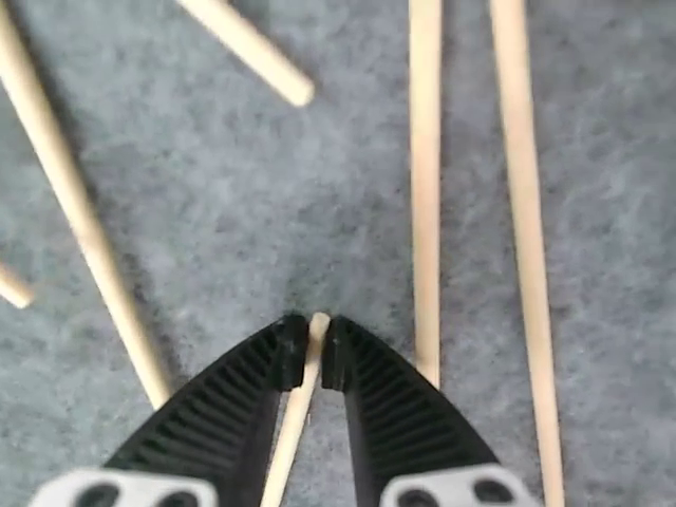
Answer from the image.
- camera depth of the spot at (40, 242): 10.7 cm
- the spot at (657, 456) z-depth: 13.9 cm
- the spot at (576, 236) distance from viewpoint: 10.6 cm
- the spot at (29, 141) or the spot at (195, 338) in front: The spot at (29, 141)
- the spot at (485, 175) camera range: 10.0 cm
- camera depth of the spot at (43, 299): 11.4 cm
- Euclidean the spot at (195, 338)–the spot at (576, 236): 9.3 cm
